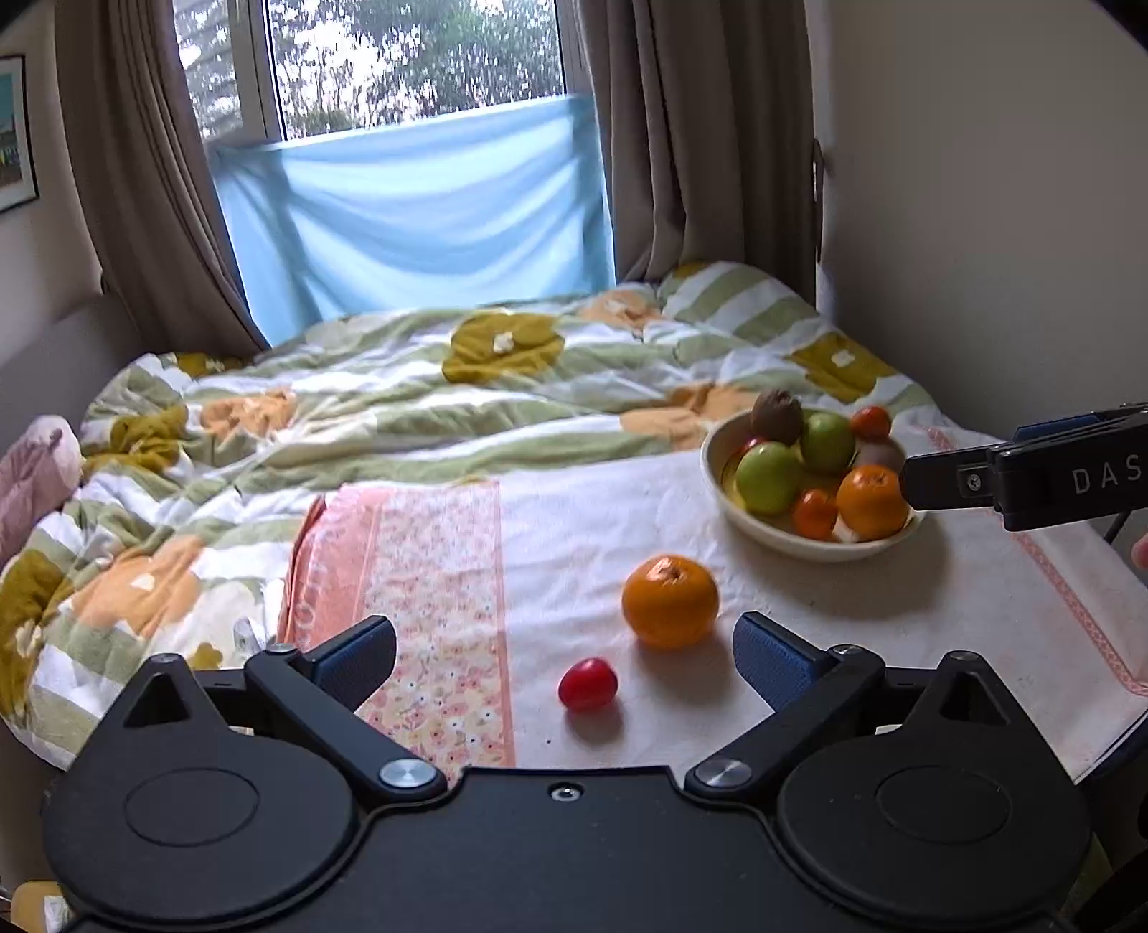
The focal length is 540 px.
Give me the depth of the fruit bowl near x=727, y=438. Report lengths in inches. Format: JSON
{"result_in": 18.1}

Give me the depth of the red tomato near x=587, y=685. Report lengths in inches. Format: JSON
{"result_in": 11.5}

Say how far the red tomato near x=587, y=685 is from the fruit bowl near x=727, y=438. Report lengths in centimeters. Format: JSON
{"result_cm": 26.5}

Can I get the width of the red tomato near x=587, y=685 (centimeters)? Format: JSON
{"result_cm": 3.5}

